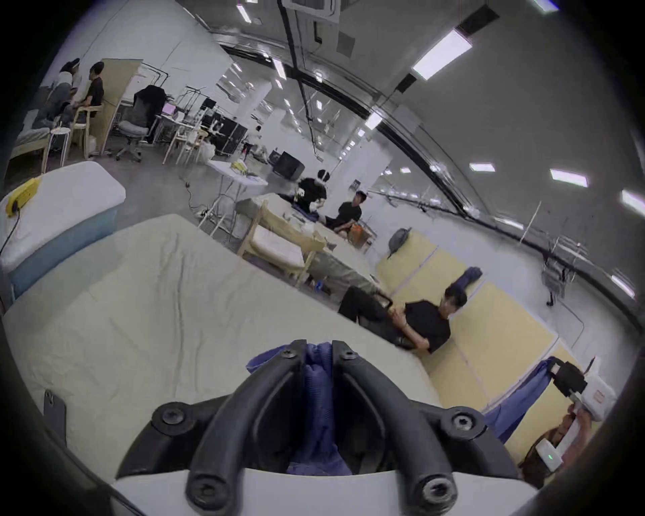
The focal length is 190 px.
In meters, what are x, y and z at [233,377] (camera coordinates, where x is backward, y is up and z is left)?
(-0.451, -0.346, 0.259)

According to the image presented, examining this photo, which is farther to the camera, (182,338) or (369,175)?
(369,175)

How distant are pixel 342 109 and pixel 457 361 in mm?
7944

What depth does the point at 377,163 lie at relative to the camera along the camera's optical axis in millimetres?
5830

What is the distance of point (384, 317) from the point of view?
57.46 inches

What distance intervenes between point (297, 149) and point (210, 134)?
347.3cm

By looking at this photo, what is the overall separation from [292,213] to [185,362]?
6.977ft

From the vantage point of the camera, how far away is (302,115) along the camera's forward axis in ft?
19.907

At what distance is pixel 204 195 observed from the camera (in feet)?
7.738

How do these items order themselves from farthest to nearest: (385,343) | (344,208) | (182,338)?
(344,208)
(385,343)
(182,338)

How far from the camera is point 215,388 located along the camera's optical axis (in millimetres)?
387

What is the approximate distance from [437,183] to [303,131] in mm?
5374

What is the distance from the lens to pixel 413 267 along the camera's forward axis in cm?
257.7

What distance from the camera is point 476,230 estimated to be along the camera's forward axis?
6.064m

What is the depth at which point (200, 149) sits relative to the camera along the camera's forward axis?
122.35 inches

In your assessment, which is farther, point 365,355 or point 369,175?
point 369,175

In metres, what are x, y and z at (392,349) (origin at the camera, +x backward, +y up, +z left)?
(-1.168, -0.624, -0.479)

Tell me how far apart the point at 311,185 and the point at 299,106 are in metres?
5.577

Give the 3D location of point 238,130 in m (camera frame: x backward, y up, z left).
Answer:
(-4.927, 4.187, 2.744)

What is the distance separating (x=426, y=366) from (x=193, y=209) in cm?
299.3

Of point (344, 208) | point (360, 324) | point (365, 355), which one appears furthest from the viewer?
point (344, 208)

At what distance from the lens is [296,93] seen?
5.498m

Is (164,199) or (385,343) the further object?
(164,199)
